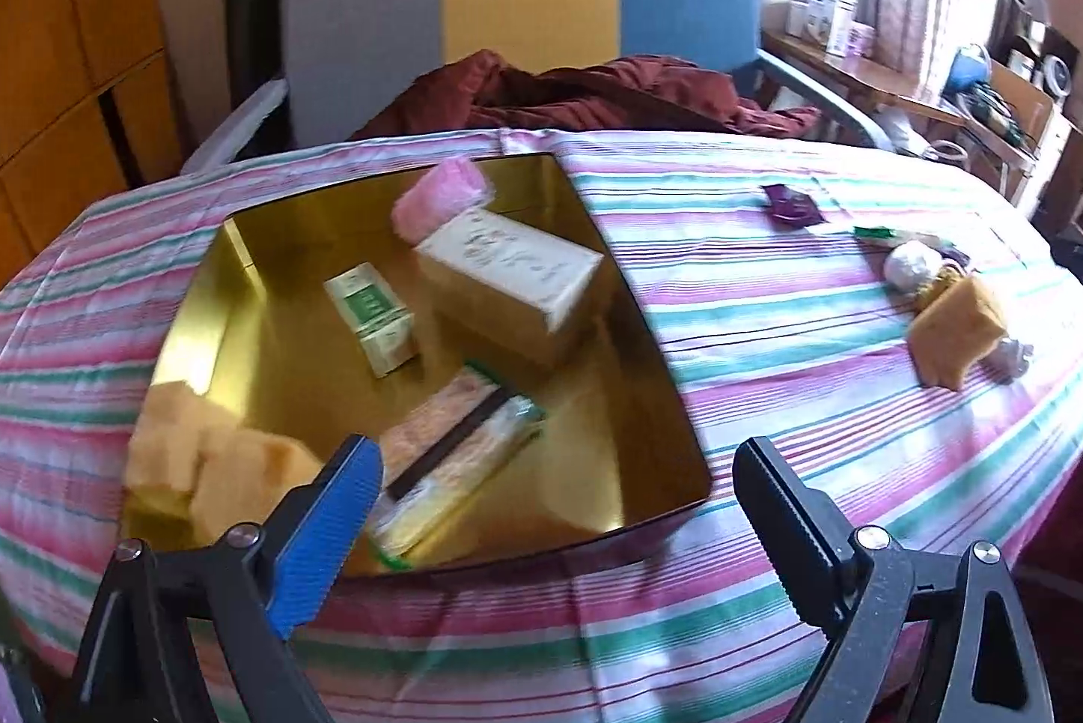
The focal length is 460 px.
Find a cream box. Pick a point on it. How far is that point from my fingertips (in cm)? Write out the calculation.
Where the fingertips would meet: at (555, 426), depth ~ 13.1 cm
Cream box: at (514, 270), depth ~ 24.5 cm
Forward = object depth - fingertip depth = 24.5 - 13.1 = 11.4 cm
Right of the fingertips ~ -2.2 cm
Down from the fingertips ~ -5.4 cm
Total distance = sqrt(forward**2 + right**2 + down**2) = sqrt(11.4**2 + (-2.2)**2 + (-5.4)**2) = 12.8 cm
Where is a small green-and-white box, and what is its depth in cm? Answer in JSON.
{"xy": [374, 317], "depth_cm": 24.6}
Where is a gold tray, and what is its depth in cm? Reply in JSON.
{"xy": [629, 312], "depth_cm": 23.8}
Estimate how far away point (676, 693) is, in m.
0.14
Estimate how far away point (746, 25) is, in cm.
90.0
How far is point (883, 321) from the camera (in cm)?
30.2
